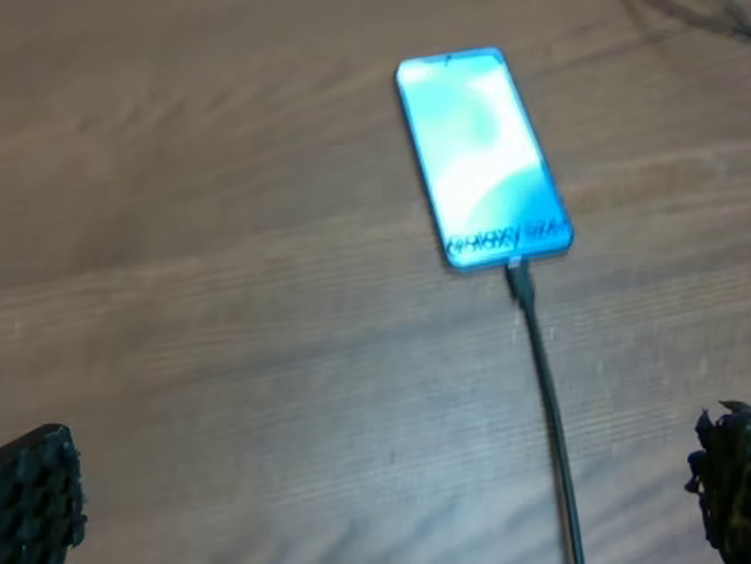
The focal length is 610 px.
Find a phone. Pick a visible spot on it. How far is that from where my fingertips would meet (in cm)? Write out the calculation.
Where the fingertips would meet: at (369, 459), depth ≈ 9.5 cm
Phone: at (505, 225), depth ≈ 34.9 cm
Ahead = object depth − fingertip depth = 34.9 − 9.5 = 25.4 cm
Right of the fingertips ≈ 7.5 cm
Down from the fingertips ≈ -4.5 cm
Total distance = √(ahead² + right² + down²) = √(25.4² + 7.5² + (-4.5)²) = 26.9 cm
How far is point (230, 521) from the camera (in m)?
0.283
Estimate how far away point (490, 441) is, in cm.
29.8
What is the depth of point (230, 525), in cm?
28.2
